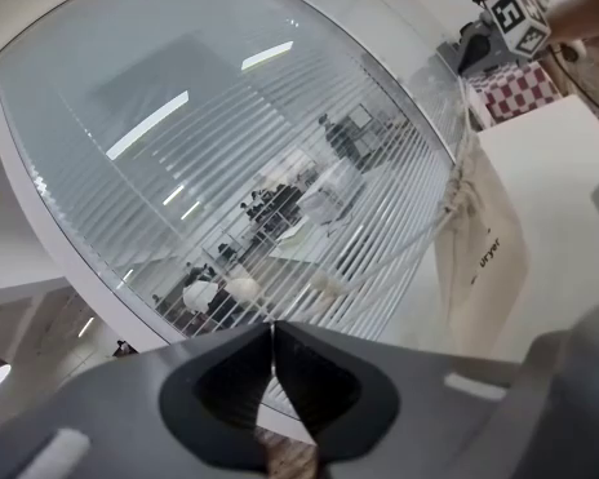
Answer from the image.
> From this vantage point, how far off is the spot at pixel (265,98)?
The z-distance from the camera to the spot at pixel (265,98) is 41.5 cm.
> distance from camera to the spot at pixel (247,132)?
Looking through the camera, the spot at pixel (247,132) is about 39.1 cm away.
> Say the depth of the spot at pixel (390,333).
The spot at pixel (390,333) is at a depth of 41.9 cm.
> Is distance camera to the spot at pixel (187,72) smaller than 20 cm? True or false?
False
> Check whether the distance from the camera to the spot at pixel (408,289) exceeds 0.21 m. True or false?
True
